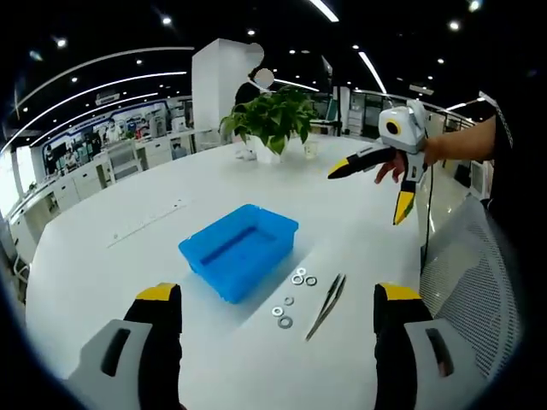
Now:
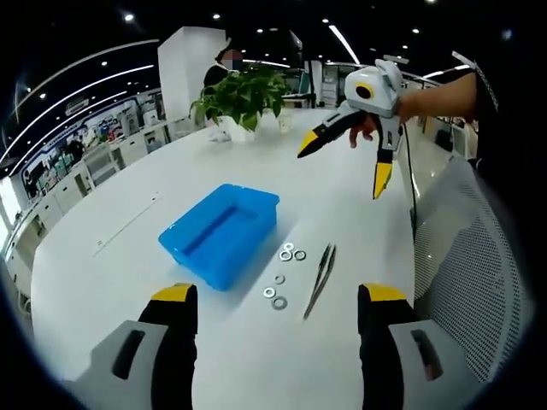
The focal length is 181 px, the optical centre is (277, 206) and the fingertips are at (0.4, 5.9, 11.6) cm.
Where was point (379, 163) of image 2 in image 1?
[402, 192]
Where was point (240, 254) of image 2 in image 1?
[255, 273]
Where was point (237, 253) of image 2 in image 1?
[253, 271]
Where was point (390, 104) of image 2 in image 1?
[414, 140]
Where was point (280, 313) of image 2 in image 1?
[285, 332]
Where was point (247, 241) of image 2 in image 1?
[264, 261]
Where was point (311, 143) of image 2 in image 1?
[341, 168]
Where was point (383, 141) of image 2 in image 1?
[407, 174]
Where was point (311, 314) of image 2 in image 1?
[314, 334]
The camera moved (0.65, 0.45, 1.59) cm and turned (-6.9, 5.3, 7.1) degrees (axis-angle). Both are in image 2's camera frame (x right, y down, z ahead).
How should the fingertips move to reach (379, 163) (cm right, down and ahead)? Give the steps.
Match in image 1: (402, 192)
Lens distortion: too large to triangulate
Estimated depth ≈ 22.5 cm
Right of the camera ≈ 14.6 cm
Down from the camera ≈ -6.1 cm
Offset = (right, down, depth) - fingertips = (14.6, -6.1, 22.5) - (0.4, 5.9, 11.6) = (14.2, -12.0, 10.9) cm
Between the fingers? no
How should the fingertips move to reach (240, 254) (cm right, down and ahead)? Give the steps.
Match in image 1: (255, 273)
Lens distortion: small
With the camera's turn undone = (255, 273) rotated by (6.9, -5.3, -7.1) degrees = (246, 253)
Parallax in x = 246 - 240 = 6 px, too small to triangulate
Estimated depth ≈ 22.6 cm
Right of the camera ≈ -4.8 cm
Down from the camera ≈ 6.4 cm
Offset = (right, down, depth) - fingertips = (-4.8, 6.4, 22.6) - (0.4, 5.9, 11.6) = (-5.2, 0.5, 11.0) cm
Between the fingers? no
